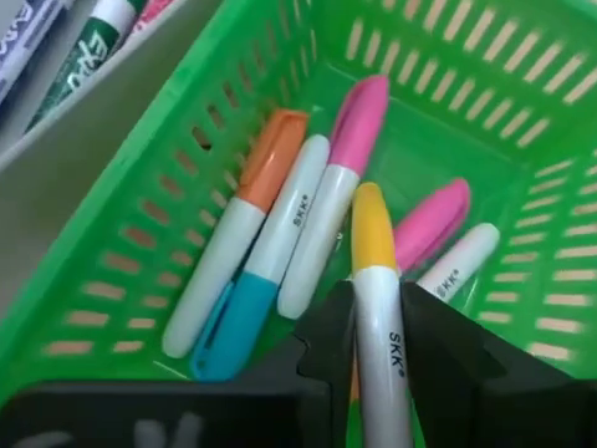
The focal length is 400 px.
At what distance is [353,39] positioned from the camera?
0.135 metres

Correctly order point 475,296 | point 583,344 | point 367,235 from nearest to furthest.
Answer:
point 583,344 → point 367,235 → point 475,296

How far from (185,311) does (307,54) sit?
3.60 inches

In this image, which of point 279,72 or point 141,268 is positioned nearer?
point 141,268

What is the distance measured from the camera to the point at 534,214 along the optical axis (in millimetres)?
125

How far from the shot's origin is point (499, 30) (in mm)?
110

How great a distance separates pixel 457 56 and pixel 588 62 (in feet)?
0.120

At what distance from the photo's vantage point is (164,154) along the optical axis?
9.1cm

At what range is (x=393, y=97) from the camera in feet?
0.485

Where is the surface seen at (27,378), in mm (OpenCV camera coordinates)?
(-52, 30, 83)

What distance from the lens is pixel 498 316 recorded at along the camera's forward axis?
0.117m

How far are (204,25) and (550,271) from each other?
0.366ft

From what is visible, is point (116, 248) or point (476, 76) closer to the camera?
point (116, 248)

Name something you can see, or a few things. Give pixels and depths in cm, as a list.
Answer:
- yellow-capped marker (376, 310): 9.3 cm
- green basket (585, 187): 10.8 cm

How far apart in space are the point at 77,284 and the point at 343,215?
2.91 inches

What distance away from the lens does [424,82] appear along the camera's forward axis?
13.6 cm

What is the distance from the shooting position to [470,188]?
14.0 centimetres

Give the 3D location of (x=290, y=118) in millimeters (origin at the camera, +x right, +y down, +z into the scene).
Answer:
(-2, -33, 129)
